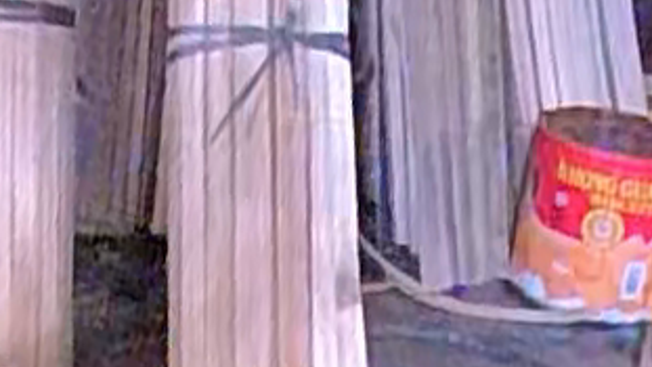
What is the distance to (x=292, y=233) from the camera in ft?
3.539

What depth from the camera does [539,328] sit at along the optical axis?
1.242m

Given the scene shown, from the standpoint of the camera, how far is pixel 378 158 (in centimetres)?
161.4

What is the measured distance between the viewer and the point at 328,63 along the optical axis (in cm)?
103.6

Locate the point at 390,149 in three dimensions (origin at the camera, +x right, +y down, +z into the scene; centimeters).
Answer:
(7.1, -3.7, 158.6)

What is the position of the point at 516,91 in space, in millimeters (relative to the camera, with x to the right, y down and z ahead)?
(215, -105, 1634)

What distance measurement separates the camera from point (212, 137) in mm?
1057

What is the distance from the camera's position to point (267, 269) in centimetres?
110.0

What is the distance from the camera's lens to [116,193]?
4.285 ft

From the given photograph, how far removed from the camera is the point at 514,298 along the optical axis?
4.217 ft

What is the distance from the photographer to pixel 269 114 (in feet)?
3.322

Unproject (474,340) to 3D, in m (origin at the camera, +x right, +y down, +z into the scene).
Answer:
(0.129, 0.138, 1.262)
